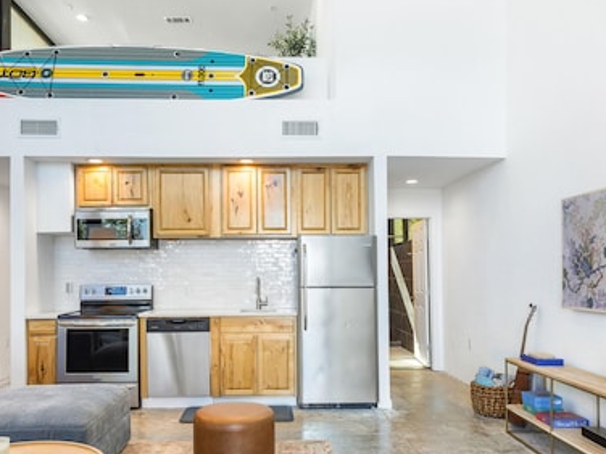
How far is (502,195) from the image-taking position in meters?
4.85

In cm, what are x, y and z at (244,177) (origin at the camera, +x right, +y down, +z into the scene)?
(-61, -49, 500)

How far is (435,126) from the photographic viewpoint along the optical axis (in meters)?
4.80

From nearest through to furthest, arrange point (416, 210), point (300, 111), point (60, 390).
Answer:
point (60, 390) < point (300, 111) < point (416, 210)

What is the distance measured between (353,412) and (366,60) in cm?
334

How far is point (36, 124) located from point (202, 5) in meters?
3.05

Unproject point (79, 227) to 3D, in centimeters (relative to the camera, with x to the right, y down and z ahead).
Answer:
(-225, 2, 477)

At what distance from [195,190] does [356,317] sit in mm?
2063

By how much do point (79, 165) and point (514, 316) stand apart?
14.8 feet

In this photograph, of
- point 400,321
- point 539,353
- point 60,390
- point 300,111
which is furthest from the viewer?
point 400,321

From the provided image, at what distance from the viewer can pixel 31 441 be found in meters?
2.39

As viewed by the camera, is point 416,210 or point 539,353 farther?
point 416,210

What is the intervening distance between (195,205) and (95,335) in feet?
5.27

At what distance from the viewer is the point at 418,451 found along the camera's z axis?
134 inches

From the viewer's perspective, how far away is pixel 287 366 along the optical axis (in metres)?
4.62

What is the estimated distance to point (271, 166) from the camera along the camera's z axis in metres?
5.03

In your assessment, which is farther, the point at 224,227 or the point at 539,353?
the point at 224,227

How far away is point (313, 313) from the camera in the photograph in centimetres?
456

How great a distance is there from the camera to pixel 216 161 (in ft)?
16.1

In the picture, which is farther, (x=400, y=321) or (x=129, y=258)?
(x=400, y=321)

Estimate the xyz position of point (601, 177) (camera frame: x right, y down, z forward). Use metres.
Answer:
(2.02, -0.32, 3.44)

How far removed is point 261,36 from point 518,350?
5.69 metres

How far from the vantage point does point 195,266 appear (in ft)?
17.3
